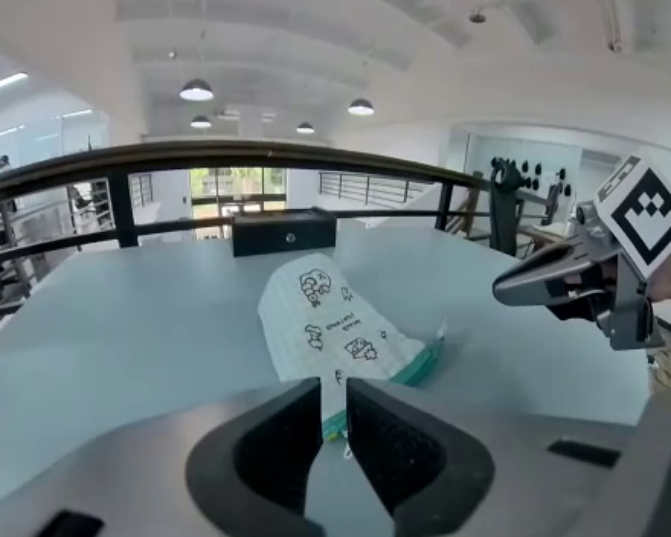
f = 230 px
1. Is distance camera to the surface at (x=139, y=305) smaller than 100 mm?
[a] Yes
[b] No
b
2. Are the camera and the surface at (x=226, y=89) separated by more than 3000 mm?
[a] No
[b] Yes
b
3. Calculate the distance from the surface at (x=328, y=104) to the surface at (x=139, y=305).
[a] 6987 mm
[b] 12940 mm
a
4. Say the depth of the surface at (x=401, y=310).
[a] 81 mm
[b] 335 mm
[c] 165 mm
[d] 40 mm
b
